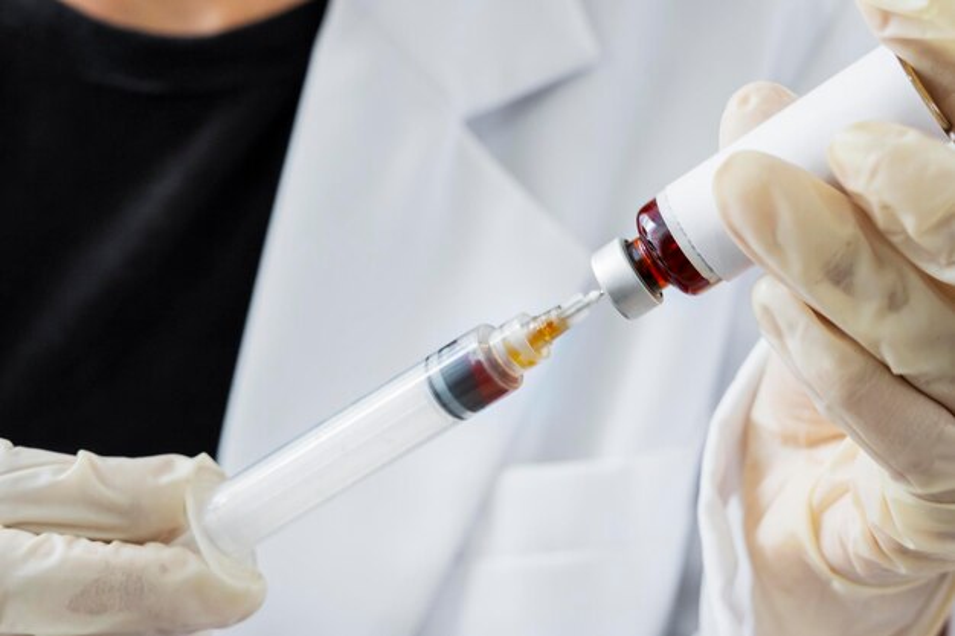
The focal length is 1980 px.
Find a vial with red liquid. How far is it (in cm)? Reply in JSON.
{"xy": [786, 136], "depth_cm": 31.7}
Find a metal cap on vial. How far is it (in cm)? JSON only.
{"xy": [623, 281], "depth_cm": 33.0}
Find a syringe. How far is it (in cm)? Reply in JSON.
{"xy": [380, 426], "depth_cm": 35.6}
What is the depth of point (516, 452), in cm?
42.7
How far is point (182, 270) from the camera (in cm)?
43.4
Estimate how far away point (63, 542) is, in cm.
35.5
